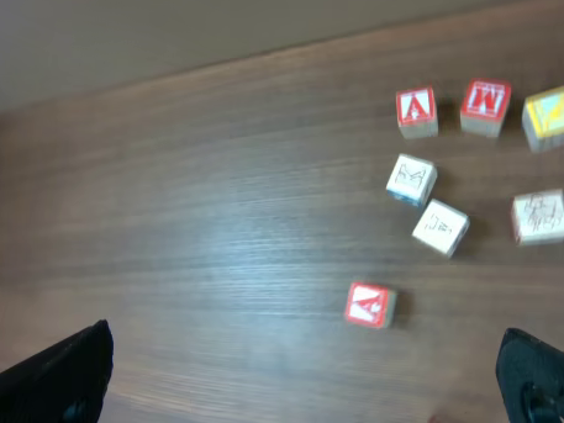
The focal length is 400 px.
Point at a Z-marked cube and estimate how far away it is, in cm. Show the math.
Pixel: (551, 112)
Edge pixels: (542, 92), (560, 146)
Size in the image = √((560 − 542)² + (146 − 92)²) = 57 px
Actual size ≈ 4.3 cm
Depth = focal length × actual size ÷ size in the image = 400 × 4.3 ÷ 57 = 30.2 cm
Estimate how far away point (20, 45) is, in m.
0.465
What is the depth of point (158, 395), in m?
0.396
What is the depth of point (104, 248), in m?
0.473
